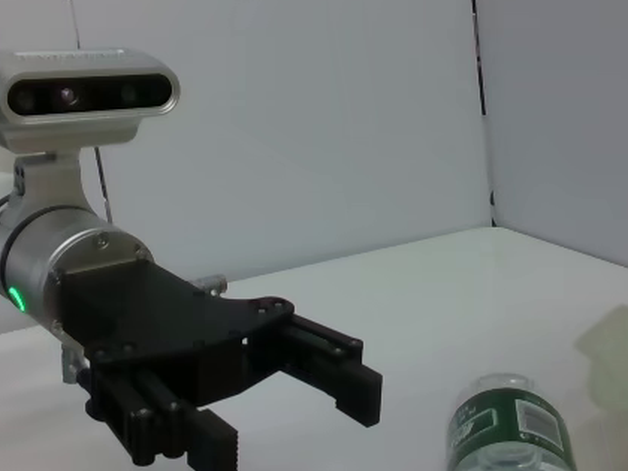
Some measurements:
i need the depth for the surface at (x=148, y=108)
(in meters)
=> About 0.419m from the camera.
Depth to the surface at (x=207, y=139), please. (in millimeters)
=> 882mm or so.
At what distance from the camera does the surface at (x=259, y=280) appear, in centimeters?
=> 89.6cm.
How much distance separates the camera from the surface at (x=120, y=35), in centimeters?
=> Close to 83.7cm.
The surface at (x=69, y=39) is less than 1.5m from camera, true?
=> Yes.
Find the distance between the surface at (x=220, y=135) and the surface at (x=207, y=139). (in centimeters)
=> Looks like 1.4cm.
